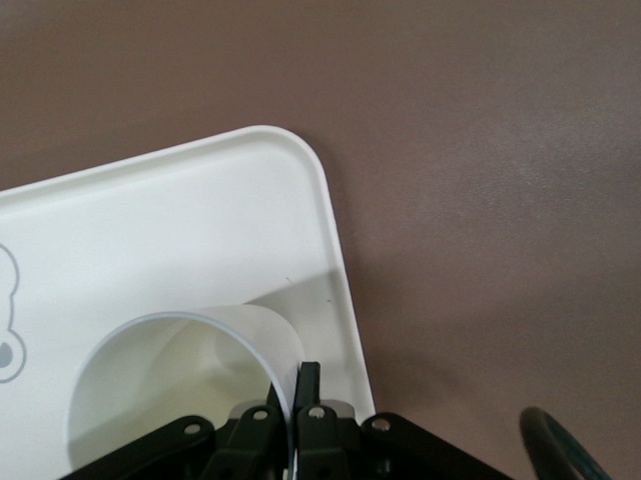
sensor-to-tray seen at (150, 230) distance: 211 millimetres.
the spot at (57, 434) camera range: 219 millimetres.
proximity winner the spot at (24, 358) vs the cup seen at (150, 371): The cup seen at (150, 371).
